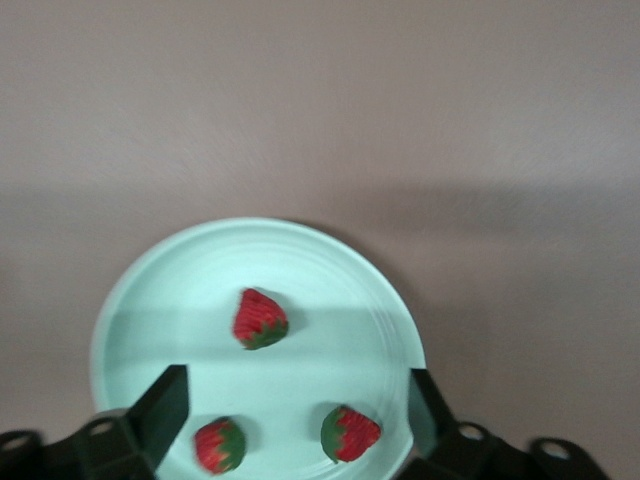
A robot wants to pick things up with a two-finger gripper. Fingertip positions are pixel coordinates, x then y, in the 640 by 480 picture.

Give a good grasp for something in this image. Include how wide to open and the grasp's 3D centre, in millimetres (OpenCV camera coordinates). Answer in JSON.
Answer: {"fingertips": [[224, 321], [302, 311]], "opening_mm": 49, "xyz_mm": [-37, 44, 238]}

